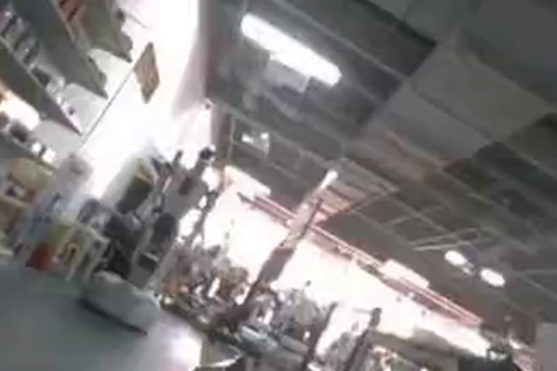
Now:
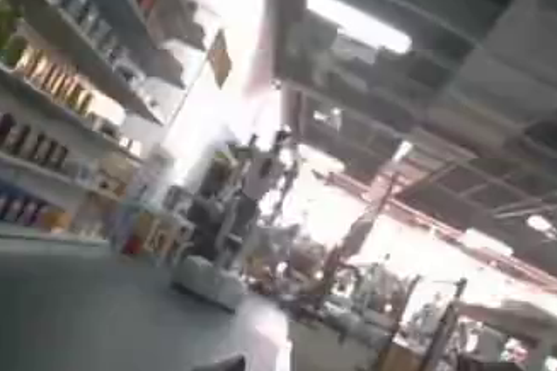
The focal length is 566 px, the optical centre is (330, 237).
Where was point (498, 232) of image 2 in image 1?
[416, 264]
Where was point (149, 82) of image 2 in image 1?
[67, 88]
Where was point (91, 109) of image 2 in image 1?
[0, 111]
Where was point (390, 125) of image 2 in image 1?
[318, 153]
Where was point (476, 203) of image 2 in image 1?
[396, 235]
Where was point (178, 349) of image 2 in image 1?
[75, 369]
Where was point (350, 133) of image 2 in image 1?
[277, 158]
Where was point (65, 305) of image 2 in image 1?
out of view
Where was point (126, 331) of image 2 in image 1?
[19, 347]
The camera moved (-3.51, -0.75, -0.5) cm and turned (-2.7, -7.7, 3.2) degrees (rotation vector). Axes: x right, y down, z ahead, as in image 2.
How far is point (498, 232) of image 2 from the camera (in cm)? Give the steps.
Match in image 1: (416, 264)
Lens distortion: small
Corrected for the turn = (416, 264) rotated by (2.7, 7.7, -3.2) degrees = (496, 231)
Disparity in x = 496 - 498 = -2 px, too small to triangulate
Estimated depth ~ 800.0 cm
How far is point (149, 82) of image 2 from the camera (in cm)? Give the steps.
Match in image 1: (67, 88)
Lens distortion: small
Corrected for the turn = (67, 88) rotated by (2.7, 7.7, -3.2) degrees = (144, 80)
Disparity in x = 144 - 149 = -5 px, too small to triangulate
Estimated depth ~ 411.2 cm
